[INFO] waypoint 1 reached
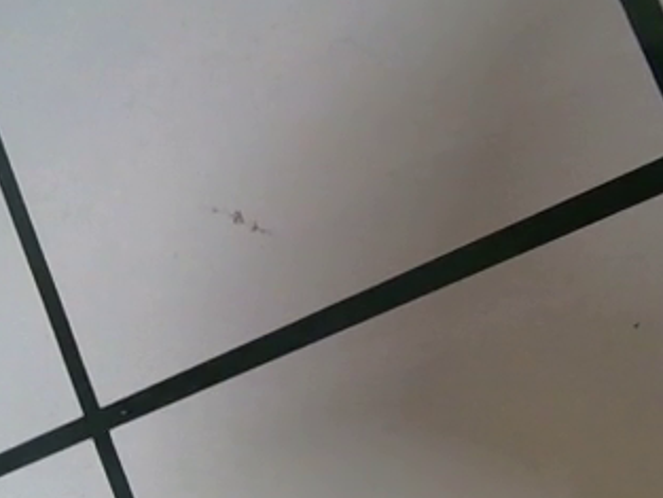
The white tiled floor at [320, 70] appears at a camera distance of 120 millimetres.
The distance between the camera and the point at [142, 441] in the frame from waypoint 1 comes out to 133 millimetres.
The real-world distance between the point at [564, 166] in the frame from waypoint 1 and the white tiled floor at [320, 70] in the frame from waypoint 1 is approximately 36 millimetres.
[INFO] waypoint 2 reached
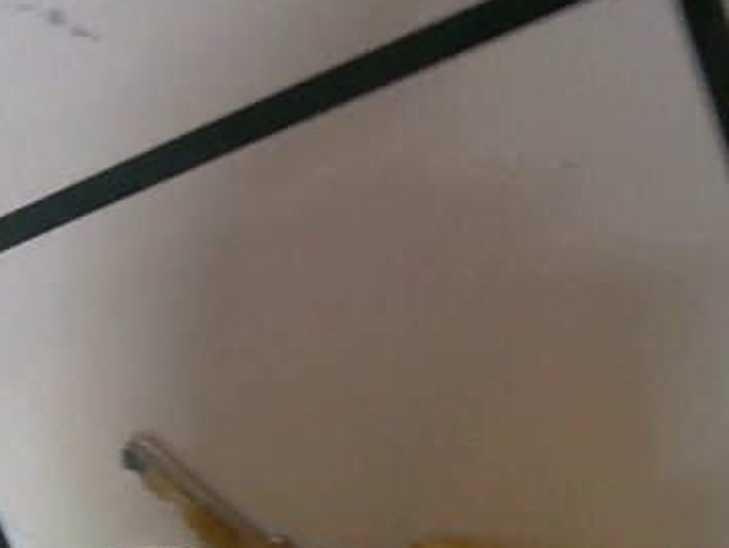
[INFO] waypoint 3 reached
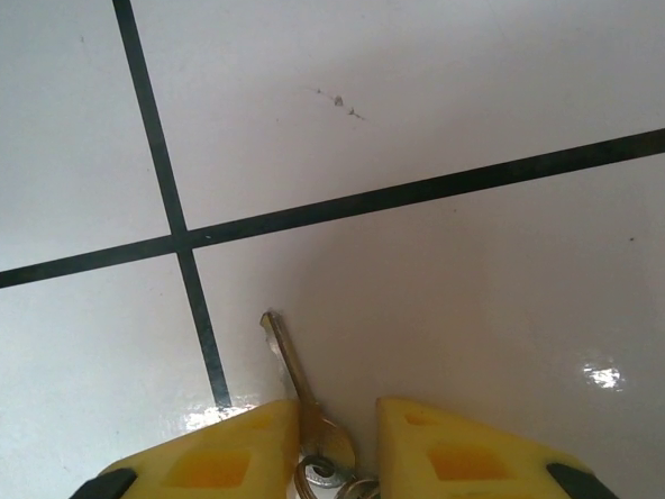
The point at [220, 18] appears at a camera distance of 86 millimetres.
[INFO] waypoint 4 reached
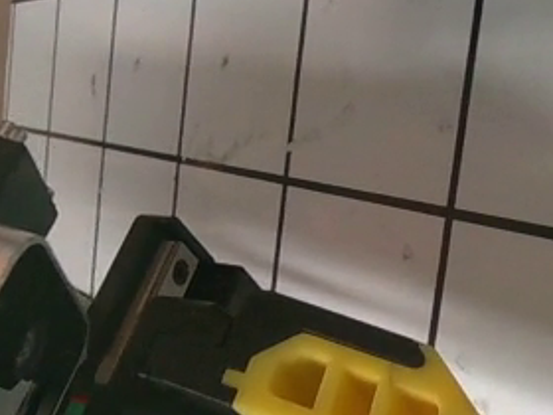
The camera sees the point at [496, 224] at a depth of 252 millimetres.
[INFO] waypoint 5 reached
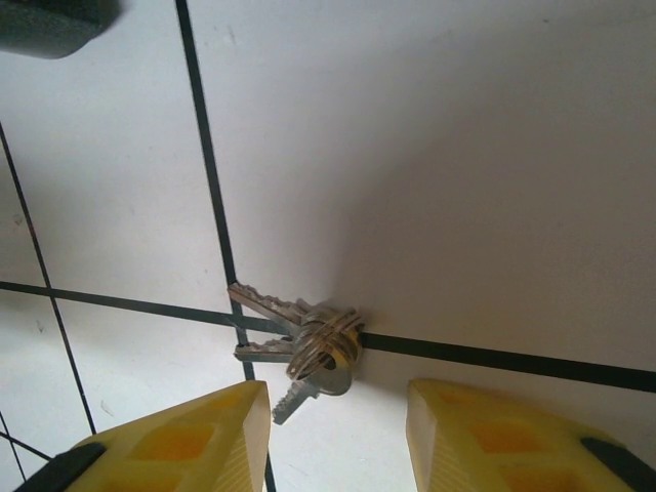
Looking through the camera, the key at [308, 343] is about 95 millimetres away.
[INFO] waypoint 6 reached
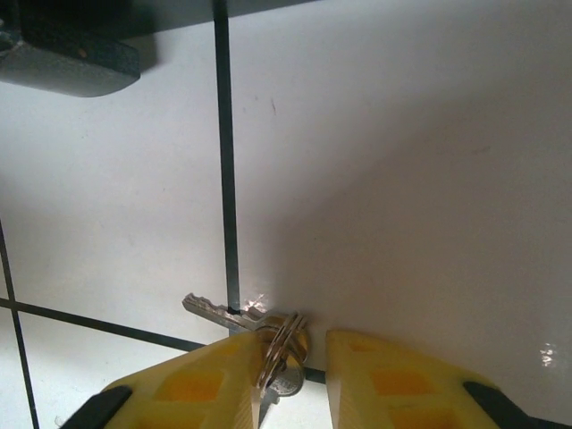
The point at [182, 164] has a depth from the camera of 96 millimetres.
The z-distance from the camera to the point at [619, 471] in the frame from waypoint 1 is 104 millimetres.
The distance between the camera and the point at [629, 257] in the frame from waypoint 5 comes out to 64 millimetres.
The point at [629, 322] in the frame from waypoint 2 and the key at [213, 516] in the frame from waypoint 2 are 53 millimetres apart.
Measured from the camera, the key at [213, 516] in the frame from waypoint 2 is 97 millimetres away.
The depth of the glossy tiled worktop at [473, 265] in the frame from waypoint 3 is 83 millimetres.
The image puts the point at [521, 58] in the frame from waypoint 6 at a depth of 65 millimetres.
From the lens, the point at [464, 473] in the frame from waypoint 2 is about 89 millimetres away.
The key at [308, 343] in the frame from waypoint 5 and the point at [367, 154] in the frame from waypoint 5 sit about 45 millimetres from each other.
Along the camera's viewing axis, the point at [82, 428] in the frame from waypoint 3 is 108 millimetres out.
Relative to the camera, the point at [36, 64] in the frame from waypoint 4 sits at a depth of 621 millimetres.
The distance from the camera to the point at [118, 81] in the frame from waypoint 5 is 109 millimetres.
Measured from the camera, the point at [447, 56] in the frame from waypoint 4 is 274 millimetres away.
